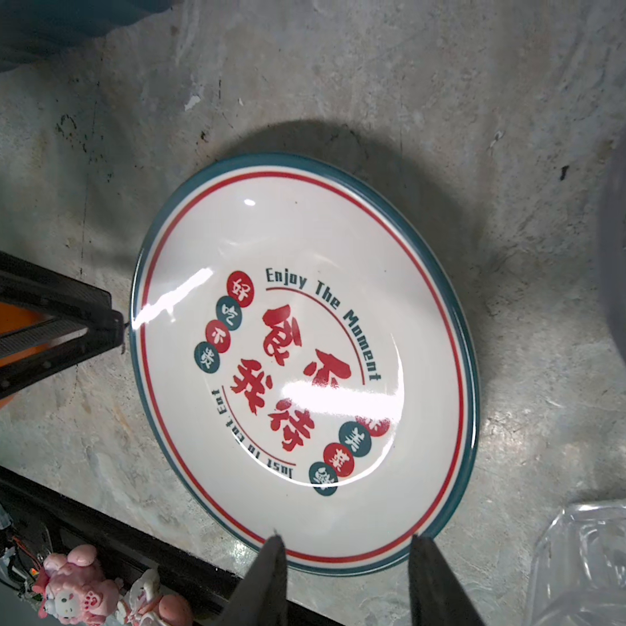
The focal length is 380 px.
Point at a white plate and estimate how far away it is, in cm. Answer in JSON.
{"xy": [302, 346], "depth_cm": 20.0}
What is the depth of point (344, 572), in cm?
19.9
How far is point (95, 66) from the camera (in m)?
0.223
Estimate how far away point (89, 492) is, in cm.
33.7
